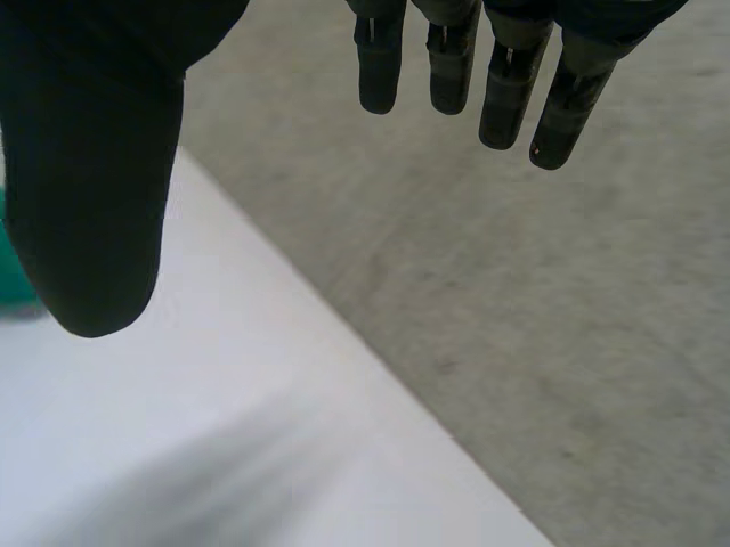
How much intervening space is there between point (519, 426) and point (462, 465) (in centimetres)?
9.8

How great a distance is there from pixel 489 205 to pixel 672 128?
9.37 inches

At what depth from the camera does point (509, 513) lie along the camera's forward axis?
0.614 meters

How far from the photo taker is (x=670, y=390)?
22.20 inches

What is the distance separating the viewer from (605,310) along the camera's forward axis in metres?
0.590

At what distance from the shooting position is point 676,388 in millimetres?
561

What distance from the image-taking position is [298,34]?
0.763m

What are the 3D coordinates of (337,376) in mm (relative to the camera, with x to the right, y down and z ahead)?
(-33, 149, 628)

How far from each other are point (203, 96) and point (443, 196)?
50.8 cm

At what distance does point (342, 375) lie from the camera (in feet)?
2.089

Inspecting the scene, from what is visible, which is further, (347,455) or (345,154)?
(345,154)

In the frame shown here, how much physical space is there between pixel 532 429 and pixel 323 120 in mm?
575

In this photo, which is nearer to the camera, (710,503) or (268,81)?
(710,503)

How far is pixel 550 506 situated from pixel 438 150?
534 mm

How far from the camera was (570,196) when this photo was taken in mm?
602

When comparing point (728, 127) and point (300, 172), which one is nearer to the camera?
point (728, 127)

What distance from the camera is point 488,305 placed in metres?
0.649

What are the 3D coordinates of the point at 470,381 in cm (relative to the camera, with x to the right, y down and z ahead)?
(16.2, 16.5, 66.3)

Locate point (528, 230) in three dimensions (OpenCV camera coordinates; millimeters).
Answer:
(233, -54, 625)

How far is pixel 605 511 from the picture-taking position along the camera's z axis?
597 millimetres

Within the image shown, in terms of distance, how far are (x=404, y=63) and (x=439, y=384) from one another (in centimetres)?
49.5
